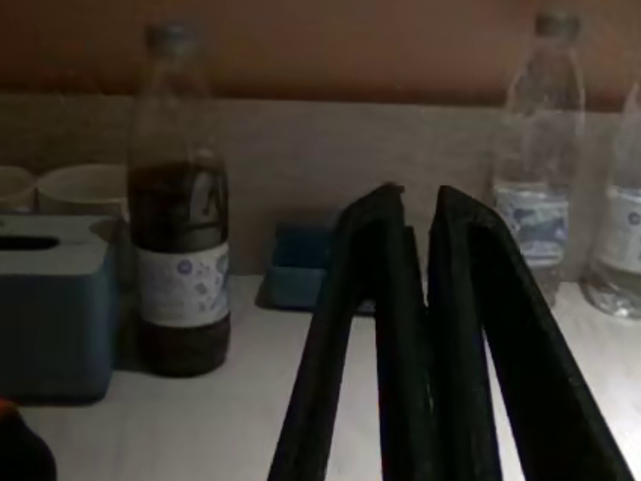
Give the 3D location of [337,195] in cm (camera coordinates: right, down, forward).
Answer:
(1.4, -3.6, 78.9)

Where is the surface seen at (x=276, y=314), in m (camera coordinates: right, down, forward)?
(-0.032, 0.056, 0.744)

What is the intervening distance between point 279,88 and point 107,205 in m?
0.172

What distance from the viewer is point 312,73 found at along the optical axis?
30.34 inches

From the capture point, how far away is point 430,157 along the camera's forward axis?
780mm

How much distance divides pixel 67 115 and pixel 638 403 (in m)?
0.464

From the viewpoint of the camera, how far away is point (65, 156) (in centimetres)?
76.0

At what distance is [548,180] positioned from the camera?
0.739 metres

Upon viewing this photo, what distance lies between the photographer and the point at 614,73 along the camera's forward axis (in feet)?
2.577

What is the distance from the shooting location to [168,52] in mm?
584

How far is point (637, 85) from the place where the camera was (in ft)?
2.409

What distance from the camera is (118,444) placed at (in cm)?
57.4

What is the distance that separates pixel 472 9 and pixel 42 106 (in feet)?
1.105

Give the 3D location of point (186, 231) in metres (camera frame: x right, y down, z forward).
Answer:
(-0.083, -0.005, 0.614)

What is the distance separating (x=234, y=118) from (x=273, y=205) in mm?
77

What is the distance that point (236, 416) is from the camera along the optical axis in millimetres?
609
